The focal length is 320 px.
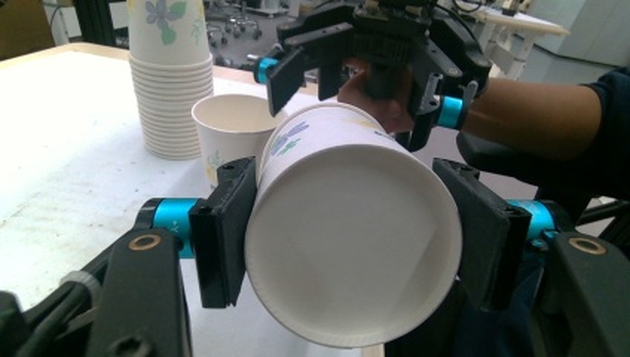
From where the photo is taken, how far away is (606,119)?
0.32 m

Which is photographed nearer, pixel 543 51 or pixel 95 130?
pixel 95 130

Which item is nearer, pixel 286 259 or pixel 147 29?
pixel 286 259

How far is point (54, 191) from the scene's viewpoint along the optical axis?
0.865 ft

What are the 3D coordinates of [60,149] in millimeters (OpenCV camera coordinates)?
(-248, -28, 311)

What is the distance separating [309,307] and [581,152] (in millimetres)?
388

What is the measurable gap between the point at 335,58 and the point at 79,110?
33.7 cm

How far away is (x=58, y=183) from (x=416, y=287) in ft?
1.02

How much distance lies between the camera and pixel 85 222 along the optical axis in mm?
242

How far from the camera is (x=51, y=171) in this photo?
282mm

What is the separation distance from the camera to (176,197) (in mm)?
281

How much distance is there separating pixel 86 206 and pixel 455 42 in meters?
0.29

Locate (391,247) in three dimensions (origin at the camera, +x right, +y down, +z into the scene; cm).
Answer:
(1.8, 1.7, 7.7)

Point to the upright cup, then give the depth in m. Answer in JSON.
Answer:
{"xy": [231, 134], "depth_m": 0.220}

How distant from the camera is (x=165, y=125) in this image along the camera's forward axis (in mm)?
302

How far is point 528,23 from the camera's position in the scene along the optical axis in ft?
7.29

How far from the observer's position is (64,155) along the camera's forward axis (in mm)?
305

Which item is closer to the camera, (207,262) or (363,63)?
(207,262)
